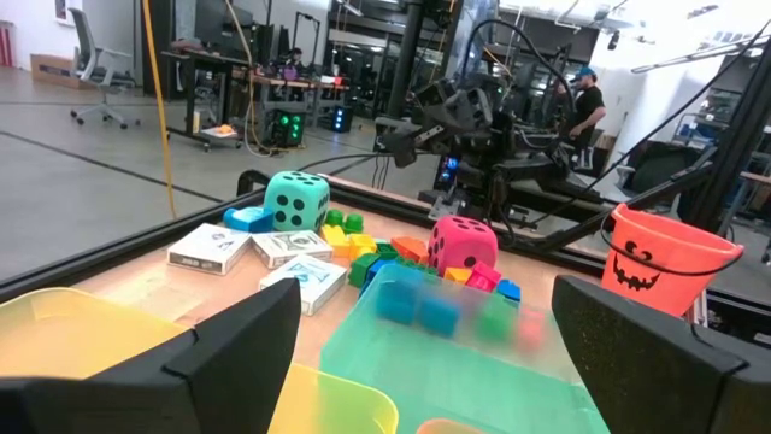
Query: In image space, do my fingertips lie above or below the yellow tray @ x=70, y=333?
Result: above
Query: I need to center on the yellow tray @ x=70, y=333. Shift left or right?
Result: left
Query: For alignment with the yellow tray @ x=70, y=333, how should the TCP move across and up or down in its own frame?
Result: left by 9.4 in, then down by 4.5 in
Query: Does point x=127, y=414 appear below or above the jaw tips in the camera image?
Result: below
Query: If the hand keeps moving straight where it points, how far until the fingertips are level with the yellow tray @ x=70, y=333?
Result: about 5.4 in
